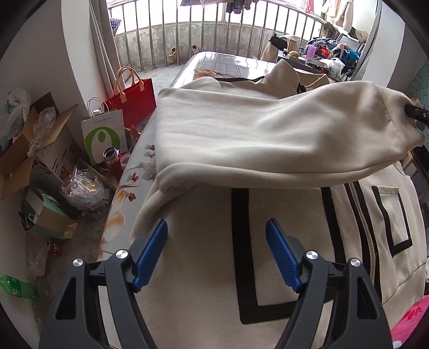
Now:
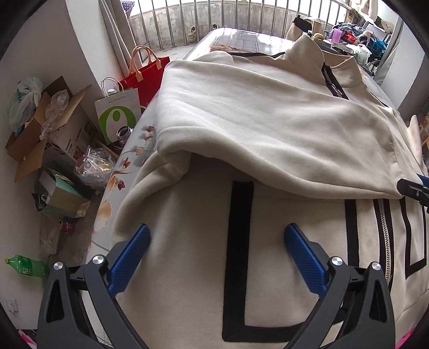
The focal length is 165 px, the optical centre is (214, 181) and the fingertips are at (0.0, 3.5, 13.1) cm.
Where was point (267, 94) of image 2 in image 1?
[249, 111]
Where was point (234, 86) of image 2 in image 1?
[218, 108]
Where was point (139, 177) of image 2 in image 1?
[152, 189]
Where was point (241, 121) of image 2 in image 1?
[223, 135]
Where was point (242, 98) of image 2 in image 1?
[225, 117]
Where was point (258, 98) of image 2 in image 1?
[240, 115]
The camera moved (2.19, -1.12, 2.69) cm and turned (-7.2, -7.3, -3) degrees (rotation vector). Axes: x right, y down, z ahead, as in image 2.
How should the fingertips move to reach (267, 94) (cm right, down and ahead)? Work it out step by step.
In image 1: (249, 111)
Lens distortion: too large to triangulate
Estimated depth ≈ 16.2 cm
Right of the camera ≈ 6.1 cm
Down from the camera ≈ -9.9 cm
From the fingertips = (right, down, depth) − fingertips = (6.1, -9.9, 16.2) − (0.0, 3.5, 13.1) = (6.1, -13.4, 3.1) cm
Would the fingertips close on that exact spot? no
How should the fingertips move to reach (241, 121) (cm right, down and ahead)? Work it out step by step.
In image 1: (223, 135)
Lens distortion: small
With the camera's turn undone = (223, 135) rotated by (7.2, 7.3, 3) degrees = (248, 112)
Disparity in y = 112 − 121 = -9 px, too small to triangulate
Estimated depth ≈ 13.6 cm
Right of the camera ≈ 2.4 cm
Down from the camera ≈ -5.2 cm
From the fingertips = (right, down, depth) − fingertips = (2.4, -5.2, 13.6) − (0.0, 3.5, 13.1) = (2.4, -8.7, 0.5) cm
Would the fingertips close on that exact spot? no
